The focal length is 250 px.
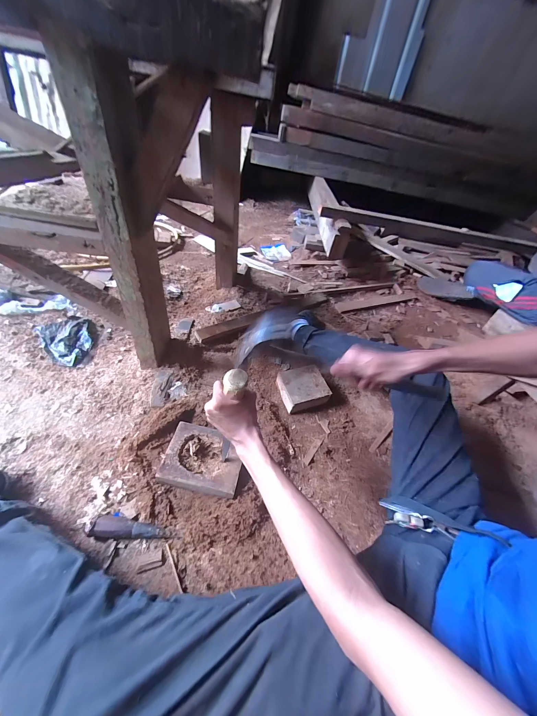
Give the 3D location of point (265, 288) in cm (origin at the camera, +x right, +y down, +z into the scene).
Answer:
(-1.6, -34.0, 124.6)

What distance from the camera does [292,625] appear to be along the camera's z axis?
0.313 m

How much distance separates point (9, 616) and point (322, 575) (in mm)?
402

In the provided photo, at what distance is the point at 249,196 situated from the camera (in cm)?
221.1

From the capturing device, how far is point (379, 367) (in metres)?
0.385

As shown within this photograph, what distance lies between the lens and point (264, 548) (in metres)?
0.528

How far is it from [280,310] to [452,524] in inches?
34.99

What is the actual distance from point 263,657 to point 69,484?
0.533 m

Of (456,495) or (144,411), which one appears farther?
(144,411)

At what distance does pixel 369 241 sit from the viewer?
5.460 feet

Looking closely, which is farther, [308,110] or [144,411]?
[308,110]

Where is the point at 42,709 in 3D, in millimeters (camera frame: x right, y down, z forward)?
(-215, 334, 240)

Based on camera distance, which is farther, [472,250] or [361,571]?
[472,250]

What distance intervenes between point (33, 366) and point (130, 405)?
0.356 m

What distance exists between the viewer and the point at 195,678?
26.9 cm

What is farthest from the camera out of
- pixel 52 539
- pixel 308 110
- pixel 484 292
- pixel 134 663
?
pixel 308 110

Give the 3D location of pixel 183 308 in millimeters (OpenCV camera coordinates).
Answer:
(-374, -218, 1112)

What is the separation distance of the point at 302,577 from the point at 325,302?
1.085 metres

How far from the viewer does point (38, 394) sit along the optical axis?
2.367ft

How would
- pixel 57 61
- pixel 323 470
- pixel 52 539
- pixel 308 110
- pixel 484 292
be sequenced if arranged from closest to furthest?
pixel 57 61 < pixel 52 539 < pixel 323 470 < pixel 484 292 < pixel 308 110

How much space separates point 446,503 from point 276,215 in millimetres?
2191

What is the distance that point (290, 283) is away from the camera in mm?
1300

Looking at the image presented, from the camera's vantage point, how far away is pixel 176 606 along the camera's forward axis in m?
0.328
